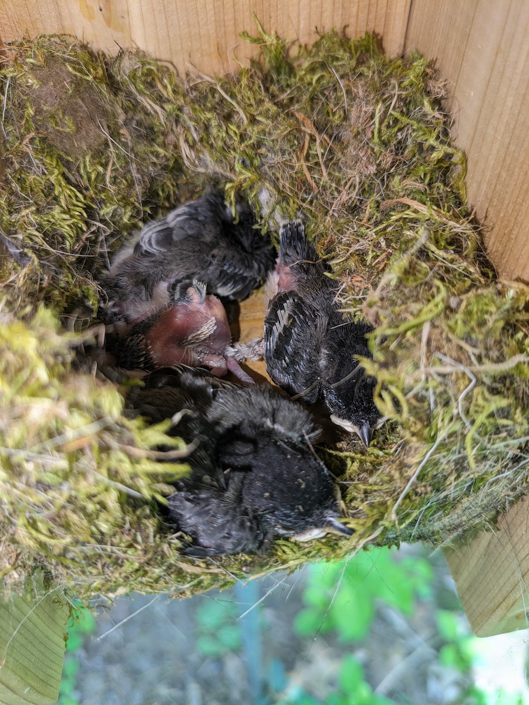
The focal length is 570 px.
### What would you say the width of the bird nestling at (x=317, y=339) is?
Options: 2 cm | 3 cm
3 cm

### What's the end-to-end length of the bird nestling at (x=317, y=339)?
Options: 2 cm | 4 cm | 1 cm | 8 cm
8 cm

### Quick one: depth of the dark feathered nestling at (x=241, y=463)?
Options: 40 cm | 17 cm | 63 cm | 26 cm
17 cm

### In this picture, how far from the camera is the bird nestling at (x=317, y=339)?
Options: 71 cm | 10 cm | 19 cm | 36 cm
19 cm

### how far is the bird nestling at (x=317, y=339) from the dark feathered nestling at (x=241, y=463) in real life
Options: 8 cm | 3 cm | 5 cm
5 cm

